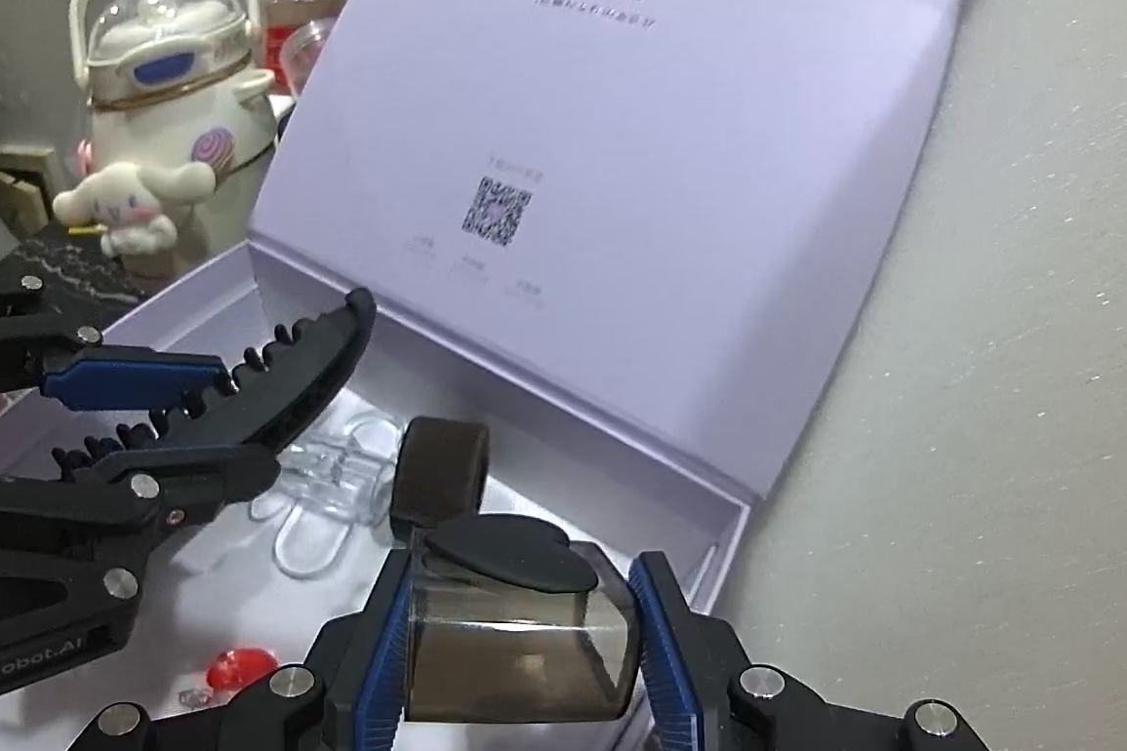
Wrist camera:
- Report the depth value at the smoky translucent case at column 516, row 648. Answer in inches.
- Approx. 3.8 inches
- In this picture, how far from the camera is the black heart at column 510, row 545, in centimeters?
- Approx. 10.2 centimeters
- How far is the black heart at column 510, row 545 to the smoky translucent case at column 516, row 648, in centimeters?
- Approx. 1.8 centimeters
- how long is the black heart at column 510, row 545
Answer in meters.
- Approx. 0.028 meters
